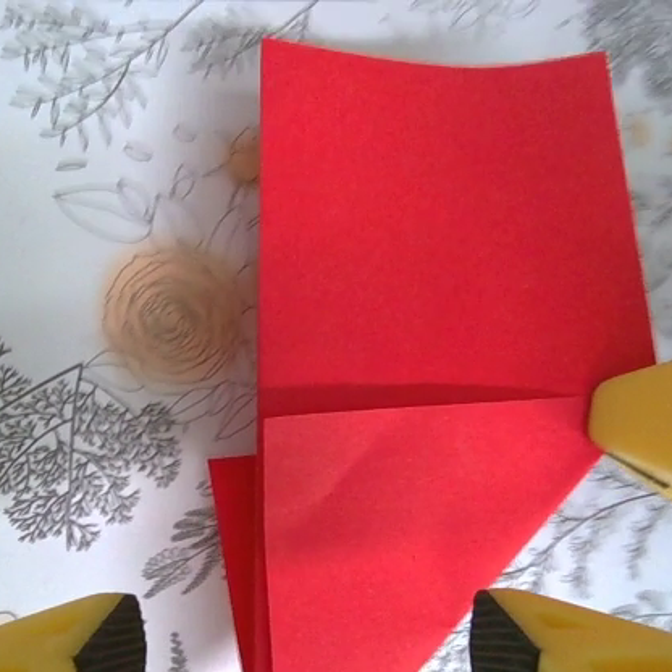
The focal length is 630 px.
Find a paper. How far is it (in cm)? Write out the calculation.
Location: (433, 243)
Edge pixels: (421, 668), (448, 68)
Apparent size = √((448 - 421)² + (668 - 68)²) = 601 px
Actual size ≈ 16.0 cm
Distance from the camera = focal length · actual size / apparent size = 630 · 16.0 / 601 = 16.8 cm
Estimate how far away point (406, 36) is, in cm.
21.9
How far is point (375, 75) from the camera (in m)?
0.170
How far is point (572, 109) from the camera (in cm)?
17.4
